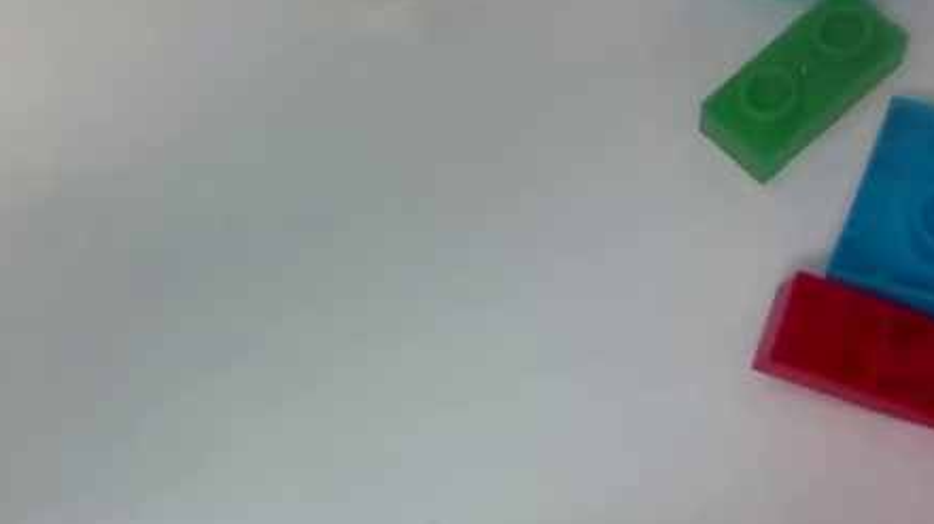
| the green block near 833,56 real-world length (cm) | 3 |
